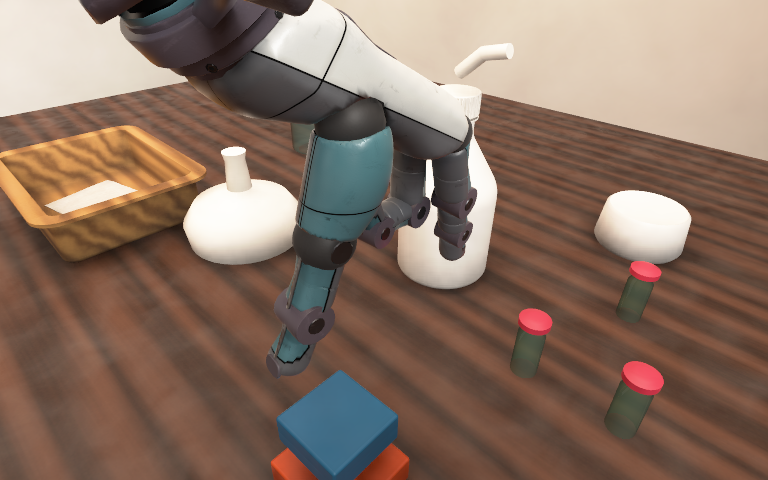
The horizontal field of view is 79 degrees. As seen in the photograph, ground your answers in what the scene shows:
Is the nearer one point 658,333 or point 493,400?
point 493,400

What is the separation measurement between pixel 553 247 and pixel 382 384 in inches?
11.18

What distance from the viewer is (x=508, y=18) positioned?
120.0 centimetres

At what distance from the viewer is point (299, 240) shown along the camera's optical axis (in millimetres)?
214

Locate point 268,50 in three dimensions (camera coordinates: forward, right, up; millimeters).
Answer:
(162, -40, 66)

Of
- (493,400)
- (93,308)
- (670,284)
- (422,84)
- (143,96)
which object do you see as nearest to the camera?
(422,84)

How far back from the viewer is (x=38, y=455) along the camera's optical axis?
12.67 inches

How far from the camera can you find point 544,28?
3.767 ft

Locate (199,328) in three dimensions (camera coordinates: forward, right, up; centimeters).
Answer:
(42.8, -16.9, -8.1)

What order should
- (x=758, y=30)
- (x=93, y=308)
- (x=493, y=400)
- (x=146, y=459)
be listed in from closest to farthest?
(x=146, y=459)
(x=493, y=400)
(x=93, y=308)
(x=758, y=30)

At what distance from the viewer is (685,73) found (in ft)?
3.236

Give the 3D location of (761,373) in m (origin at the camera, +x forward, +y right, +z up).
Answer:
(0.392, 0.316, -0.112)

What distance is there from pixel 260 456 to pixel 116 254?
323mm

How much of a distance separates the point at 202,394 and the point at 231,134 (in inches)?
23.03

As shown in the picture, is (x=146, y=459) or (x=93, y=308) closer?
(x=146, y=459)

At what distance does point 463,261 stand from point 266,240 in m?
0.211

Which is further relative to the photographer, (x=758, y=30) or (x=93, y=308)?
(x=758, y=30)

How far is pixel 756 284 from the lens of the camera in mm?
493

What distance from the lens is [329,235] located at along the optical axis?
20.7cm

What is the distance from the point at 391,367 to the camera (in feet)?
1.285

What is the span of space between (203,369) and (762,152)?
43.85 inches

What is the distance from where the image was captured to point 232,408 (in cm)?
35.6

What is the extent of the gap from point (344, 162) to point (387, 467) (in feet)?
0.670
